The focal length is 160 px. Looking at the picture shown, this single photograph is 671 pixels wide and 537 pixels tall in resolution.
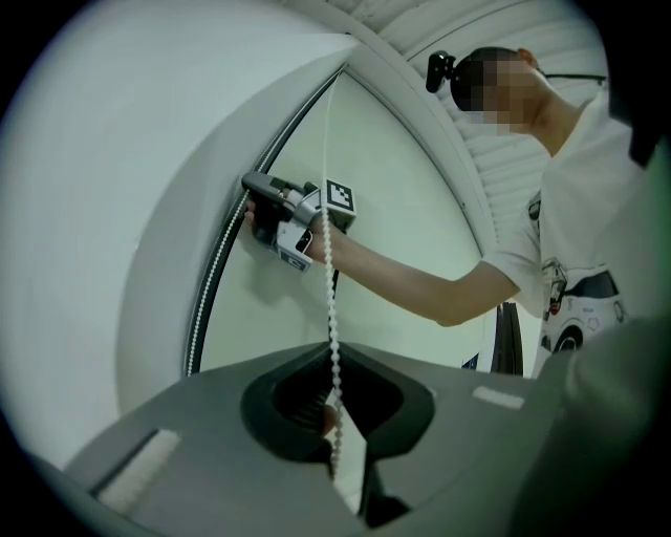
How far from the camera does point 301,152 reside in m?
0.371

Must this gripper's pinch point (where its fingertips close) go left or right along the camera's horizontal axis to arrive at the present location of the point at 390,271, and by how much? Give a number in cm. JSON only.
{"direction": "right", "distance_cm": 8.5}

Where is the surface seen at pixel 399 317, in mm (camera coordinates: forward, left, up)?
(511, -223, -173)

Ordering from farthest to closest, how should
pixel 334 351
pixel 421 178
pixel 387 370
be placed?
pixel 421 178
pixel 334 351
pixel 387 370

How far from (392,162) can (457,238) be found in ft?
3.033

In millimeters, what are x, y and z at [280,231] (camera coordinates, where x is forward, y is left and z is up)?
(226, 82, 54)

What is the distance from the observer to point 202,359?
0.201 meters

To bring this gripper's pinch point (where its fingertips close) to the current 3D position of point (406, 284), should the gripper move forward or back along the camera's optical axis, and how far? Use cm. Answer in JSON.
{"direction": "forward", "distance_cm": 14.5}

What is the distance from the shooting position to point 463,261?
1.185m

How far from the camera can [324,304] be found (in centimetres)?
35.5

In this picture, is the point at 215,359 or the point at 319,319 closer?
the point at 215,359

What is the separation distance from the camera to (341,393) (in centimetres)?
9.1

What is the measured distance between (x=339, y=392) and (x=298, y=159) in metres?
0.467

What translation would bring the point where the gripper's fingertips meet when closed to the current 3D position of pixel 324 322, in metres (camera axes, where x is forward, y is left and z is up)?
(0.239, 0.033, -0.073)

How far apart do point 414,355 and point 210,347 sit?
26.12 inches

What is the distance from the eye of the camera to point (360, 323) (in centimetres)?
40.7

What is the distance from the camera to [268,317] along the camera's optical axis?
0.932 feet

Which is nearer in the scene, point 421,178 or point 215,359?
point 215,359

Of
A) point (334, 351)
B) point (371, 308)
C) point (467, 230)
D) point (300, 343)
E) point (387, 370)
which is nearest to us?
point (387, 370)

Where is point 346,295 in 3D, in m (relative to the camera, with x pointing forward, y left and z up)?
(0.389, -0.027, -0.069)

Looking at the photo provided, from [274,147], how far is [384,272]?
0.394 metres

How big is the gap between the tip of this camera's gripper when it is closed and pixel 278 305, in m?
0.225

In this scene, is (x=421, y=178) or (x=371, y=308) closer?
(x=371, y=308)

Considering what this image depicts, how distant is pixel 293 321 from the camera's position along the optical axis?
0.309 m

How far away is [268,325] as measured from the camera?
0.924 ft

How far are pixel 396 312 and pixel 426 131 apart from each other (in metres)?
1.340

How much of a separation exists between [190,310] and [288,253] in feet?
0.615
